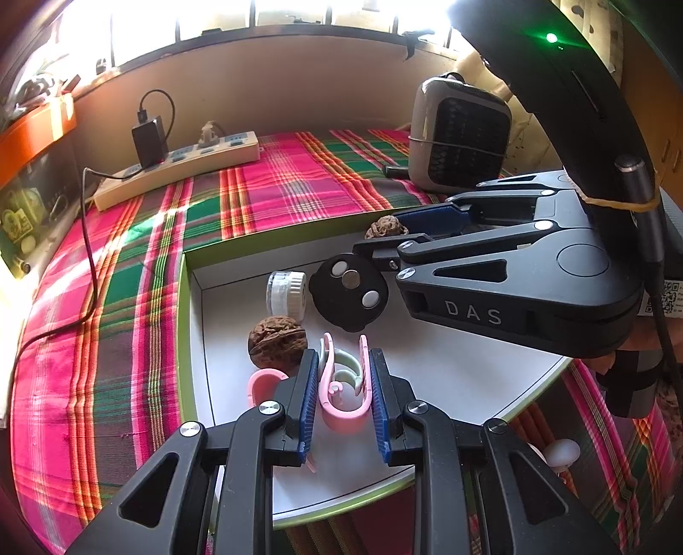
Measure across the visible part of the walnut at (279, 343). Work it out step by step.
Physical size ≈ 2.8 cm
Edge pixels: (248, 336), (304, 349)
Size in the image = √((304 - 248)² + (349 - 336)²) = 57 px
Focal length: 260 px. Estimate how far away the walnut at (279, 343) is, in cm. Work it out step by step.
Depth = focal length × physical size / size in the image = 260 × 2.8 / 57 = 12.8 cm
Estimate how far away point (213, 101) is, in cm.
33.9
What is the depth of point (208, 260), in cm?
14.8
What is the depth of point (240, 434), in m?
0.065
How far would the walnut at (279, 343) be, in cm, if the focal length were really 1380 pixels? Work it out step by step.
Depth = focal length × physical size / size in the image = 1380 × 2.8 / 57 = 67.8 cm
